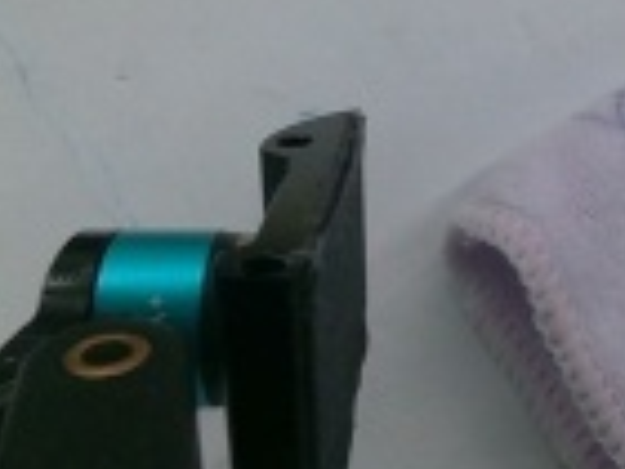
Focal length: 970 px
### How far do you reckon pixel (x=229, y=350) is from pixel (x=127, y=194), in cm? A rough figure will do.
9cm

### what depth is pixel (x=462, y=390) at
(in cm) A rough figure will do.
14cm

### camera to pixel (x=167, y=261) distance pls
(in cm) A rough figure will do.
8cm

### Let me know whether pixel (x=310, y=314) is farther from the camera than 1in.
yes

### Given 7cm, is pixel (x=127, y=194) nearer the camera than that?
no

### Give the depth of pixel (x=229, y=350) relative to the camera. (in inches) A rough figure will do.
3in

